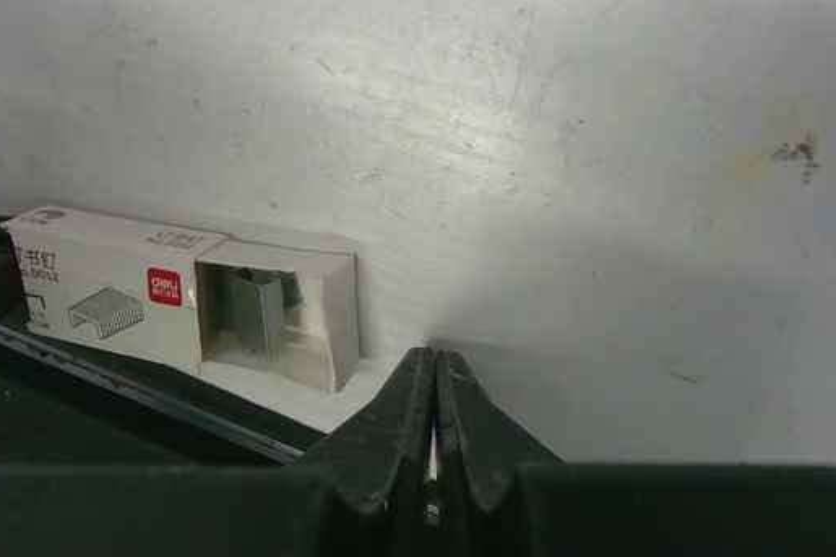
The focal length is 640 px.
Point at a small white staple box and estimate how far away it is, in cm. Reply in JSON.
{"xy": [184, 299], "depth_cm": 14.3}
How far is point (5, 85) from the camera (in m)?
0.157
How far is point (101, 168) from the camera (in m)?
0.158
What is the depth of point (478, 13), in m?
0.117
